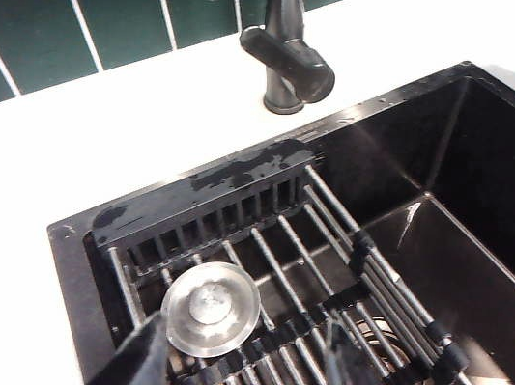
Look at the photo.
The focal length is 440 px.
(1) If the round metal drain strainer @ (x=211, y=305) stays put and the faucet is nudged so they touch, which way is the faucet nudged, left or right, as the camera sees it?
Solution: Left.
(2) In standard pixel coordinates, does the faucet have a larger x-coordinate than the round metal drain strainer?
Solution: Yes.
(3) Working up from the photo's lower edge, would the round metal drain strainer be met sooner than the faucet?
Solution: Yes.
